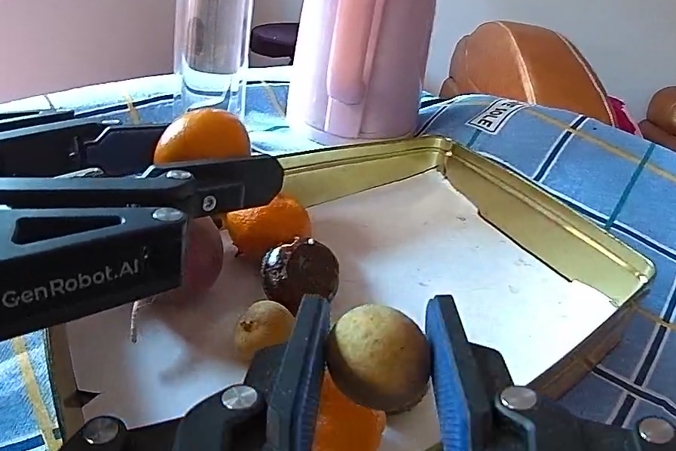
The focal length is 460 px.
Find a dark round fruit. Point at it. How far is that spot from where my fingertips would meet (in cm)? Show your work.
Where the fingertips would meet: pixel (377, 317), depth ≈ 12.9 cm
Dark round fruit: pixel (298, 268), depth ≈ 21.6 cm
Ahead = object depth − fingertip depth = 21.6 − 12.9 = 8.7 cm
Right of the fingertips ≈ -3.6 cm
Down from the fingertips ≈ 0.1 cm
Distance = √(ahead² + right² + down²) = √(8.7² + (-3.6)² + 0.1²) = 9.4 cm
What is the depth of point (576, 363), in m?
0.179
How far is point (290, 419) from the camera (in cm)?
7.4
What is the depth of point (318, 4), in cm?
39.8
